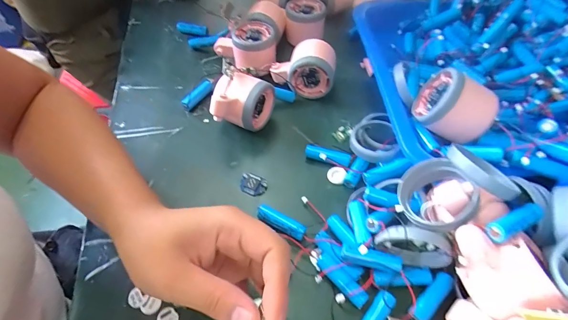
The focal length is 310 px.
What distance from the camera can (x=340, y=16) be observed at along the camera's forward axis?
486 millimetres

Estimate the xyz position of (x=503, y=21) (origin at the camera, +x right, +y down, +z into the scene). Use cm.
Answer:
(28.2, -17.8, 40.4)

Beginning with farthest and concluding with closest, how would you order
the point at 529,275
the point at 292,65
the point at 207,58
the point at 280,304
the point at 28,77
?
the point at 207,58, the point at 292,65, the point at 28,77, the point at 529,275, the point at 280,304

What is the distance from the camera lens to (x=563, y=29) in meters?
0.373

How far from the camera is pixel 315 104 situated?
1.341ft

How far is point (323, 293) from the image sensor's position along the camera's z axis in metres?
0.269

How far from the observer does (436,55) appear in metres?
0.412

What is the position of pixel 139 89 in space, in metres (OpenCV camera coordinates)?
(-0.195, -0.096, 0.422)

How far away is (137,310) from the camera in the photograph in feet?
0.840

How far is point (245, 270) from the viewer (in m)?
0.197

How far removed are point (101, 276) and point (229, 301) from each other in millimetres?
170

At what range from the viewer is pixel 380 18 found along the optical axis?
467mm

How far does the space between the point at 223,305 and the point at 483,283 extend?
18.8 centimetres

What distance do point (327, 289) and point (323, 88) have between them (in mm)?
238

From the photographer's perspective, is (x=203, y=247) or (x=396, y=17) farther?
(x=396, y=17)

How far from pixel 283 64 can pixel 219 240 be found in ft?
0.914

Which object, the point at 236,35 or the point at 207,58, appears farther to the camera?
the point at 207,58

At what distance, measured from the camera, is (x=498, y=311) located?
0.221 meters

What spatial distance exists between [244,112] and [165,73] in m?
0.173

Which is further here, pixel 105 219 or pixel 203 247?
pixel 105 219

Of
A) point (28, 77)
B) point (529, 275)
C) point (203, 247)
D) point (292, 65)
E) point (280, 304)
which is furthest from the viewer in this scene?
point (292, 65)

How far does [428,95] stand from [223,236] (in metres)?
0.252

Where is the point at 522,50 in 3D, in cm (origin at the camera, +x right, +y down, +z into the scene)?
(31.3, -14.3, 41.1)
